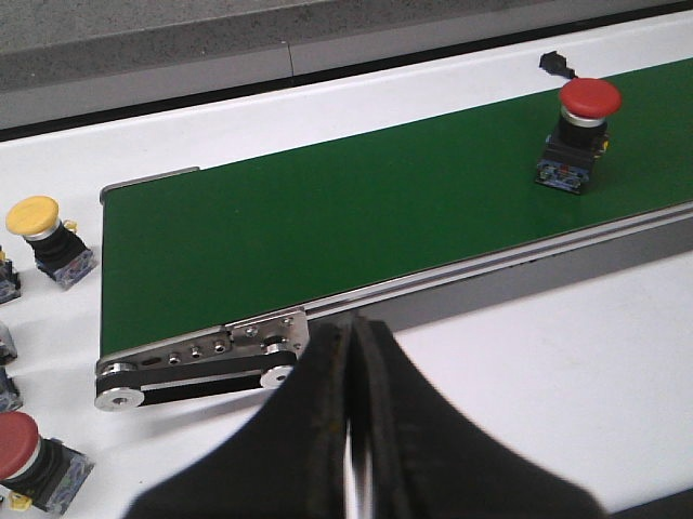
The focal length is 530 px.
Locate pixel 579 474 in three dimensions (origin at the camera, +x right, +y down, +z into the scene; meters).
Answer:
(0.146, 0.150, 0.336)

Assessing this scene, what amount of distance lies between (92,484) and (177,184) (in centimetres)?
21.7

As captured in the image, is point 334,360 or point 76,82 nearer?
point 334,360

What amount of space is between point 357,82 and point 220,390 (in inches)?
15.58

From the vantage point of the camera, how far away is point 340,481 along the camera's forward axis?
72 millimetres

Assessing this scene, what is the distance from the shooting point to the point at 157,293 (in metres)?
0.35

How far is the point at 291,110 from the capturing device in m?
0.58

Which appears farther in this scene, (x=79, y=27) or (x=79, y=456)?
(x=79, y=27)

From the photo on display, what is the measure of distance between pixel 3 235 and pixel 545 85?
56.6 centimetres

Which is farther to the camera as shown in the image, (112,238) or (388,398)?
(112,238)

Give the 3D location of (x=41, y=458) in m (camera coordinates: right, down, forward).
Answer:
(-0.173, 0.126, 0.302)

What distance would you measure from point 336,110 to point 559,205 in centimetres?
28.2

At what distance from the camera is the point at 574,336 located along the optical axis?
1.294ft

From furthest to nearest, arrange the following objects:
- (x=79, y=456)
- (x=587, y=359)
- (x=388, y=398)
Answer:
(x=587, y=359), (x=79, y=456), (x=388, y=398)

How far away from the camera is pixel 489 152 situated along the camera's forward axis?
424 millimetres

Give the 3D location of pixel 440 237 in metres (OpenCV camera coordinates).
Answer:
(0.065, 0.001, 0.372)

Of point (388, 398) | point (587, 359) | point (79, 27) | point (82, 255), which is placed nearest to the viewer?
point (388, 398)

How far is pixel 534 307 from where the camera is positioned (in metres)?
0.41

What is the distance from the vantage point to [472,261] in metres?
0.36

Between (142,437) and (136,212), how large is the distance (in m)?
0.16

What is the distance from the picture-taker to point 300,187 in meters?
0.41

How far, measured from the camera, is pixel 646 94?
455 millimetres

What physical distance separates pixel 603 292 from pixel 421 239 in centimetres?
16.0
